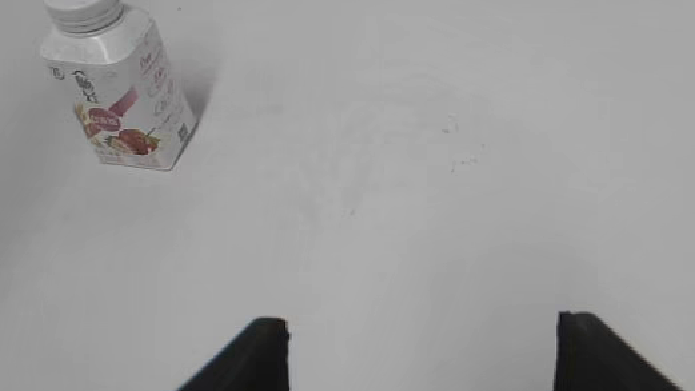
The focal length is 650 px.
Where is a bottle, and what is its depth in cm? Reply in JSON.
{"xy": [102, 50], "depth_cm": 38.6}
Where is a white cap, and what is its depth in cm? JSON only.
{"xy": [82, 0], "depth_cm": 37.3}
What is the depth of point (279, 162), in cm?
46.4
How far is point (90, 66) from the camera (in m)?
0.388
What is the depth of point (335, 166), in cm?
46.0
